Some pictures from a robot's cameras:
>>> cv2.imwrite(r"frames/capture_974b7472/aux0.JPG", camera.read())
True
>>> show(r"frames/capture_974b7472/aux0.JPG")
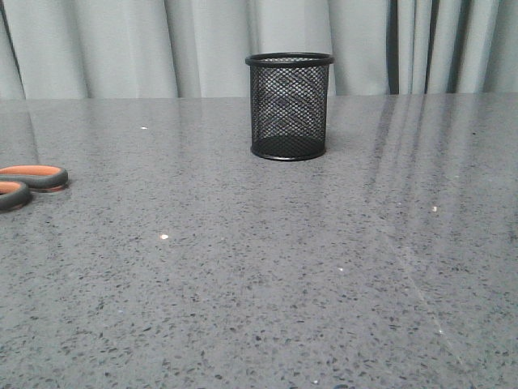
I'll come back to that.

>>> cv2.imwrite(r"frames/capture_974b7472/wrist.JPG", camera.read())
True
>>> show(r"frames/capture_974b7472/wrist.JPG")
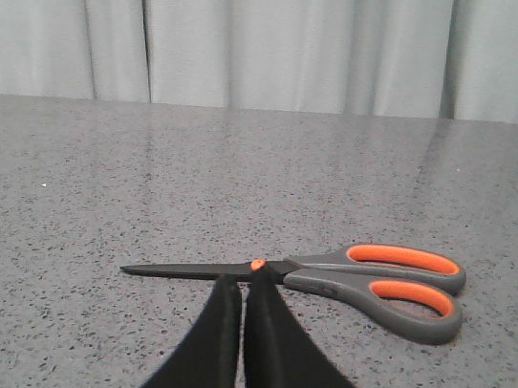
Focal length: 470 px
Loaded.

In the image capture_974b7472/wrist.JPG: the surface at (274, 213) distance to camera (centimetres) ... 36
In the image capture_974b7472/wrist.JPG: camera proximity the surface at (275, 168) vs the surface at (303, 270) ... surface at (303, 270)
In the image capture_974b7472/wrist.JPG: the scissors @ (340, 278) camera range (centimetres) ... 28
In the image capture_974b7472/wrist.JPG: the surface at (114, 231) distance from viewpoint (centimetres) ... 32
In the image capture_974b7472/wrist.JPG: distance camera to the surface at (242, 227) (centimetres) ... 34
